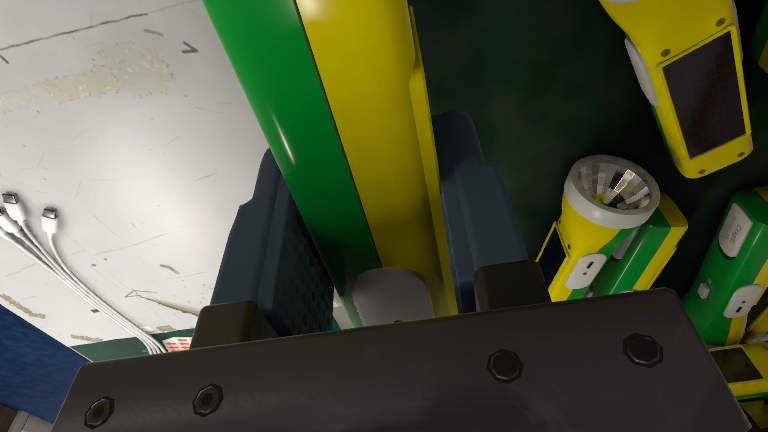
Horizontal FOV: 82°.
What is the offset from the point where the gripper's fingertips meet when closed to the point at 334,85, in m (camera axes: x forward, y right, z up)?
(-0.054, -0.007, 0.011)

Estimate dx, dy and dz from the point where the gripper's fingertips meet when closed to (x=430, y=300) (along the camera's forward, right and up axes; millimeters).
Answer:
(-11, 14, -34)

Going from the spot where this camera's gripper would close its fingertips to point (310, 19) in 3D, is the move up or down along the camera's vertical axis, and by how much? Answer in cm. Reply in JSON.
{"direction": "up", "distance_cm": 1.9}

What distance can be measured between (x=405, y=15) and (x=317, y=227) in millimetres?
49

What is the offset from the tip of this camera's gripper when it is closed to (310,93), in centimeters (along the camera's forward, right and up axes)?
(-5.4, -1.1, 1.0)

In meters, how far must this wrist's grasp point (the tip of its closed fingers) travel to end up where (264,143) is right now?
0.19

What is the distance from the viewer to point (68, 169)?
0.31 metres

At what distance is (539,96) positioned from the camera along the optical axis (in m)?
0.28

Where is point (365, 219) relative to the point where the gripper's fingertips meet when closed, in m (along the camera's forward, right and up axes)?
(-0.032, -0.002, -0.012)

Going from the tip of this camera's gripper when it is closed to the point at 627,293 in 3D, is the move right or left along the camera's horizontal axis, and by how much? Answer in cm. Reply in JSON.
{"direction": "right", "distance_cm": 3.7}

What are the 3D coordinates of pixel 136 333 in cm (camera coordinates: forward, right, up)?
(47.2, -26.2, -12.4)

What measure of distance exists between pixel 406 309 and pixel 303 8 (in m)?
0.08

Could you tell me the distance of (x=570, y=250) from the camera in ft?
1.09

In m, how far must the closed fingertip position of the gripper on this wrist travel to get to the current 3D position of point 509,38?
0.17

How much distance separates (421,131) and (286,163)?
27 millimetres

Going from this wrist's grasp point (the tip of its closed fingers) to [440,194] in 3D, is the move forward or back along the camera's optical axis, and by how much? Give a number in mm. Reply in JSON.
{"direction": "back", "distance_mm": 33}

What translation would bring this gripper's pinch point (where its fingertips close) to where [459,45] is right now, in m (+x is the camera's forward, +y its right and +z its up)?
(0.125, 0.045, 0.087)

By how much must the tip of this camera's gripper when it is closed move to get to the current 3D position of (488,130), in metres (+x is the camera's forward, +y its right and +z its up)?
(0.169, 0.072, 0.047)

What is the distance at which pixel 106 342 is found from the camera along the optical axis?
1.613 feet

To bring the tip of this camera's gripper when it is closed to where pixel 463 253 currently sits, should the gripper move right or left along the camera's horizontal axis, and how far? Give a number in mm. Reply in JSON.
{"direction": "right", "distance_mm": 17}
